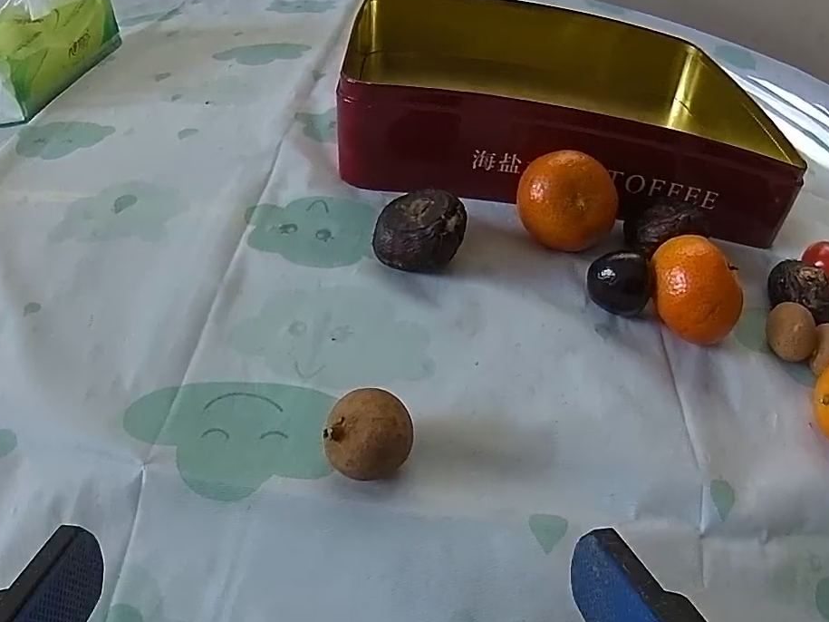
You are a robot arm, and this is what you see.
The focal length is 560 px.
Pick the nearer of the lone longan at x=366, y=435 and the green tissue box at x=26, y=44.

The lone longan

